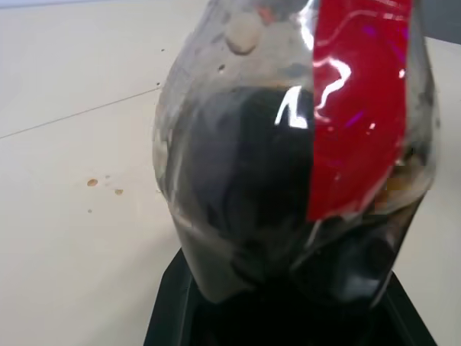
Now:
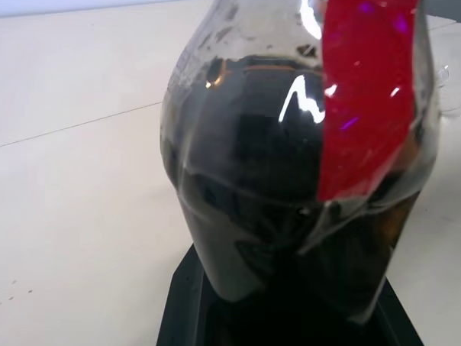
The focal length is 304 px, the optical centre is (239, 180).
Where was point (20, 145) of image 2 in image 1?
out of view
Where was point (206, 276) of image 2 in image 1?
on the gripper
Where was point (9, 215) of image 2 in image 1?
out of view
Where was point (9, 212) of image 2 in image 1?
out of view
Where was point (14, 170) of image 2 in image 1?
out of view
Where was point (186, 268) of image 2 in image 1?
on the gripper
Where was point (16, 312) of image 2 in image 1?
out of view
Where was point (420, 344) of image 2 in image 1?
on the gripper
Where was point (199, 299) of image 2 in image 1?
on the gripper
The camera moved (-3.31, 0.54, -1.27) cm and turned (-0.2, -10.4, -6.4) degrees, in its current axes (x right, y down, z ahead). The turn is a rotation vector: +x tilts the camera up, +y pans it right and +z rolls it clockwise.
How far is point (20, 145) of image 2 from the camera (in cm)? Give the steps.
Match in image 1: out of view, so can't triangulate
Estimated depth ≈ 22.4 cm
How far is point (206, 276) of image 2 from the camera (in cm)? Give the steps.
Match in image 1: it moves with the camera, so can't triangulate
Estimated depth ≈ 6.6 cm
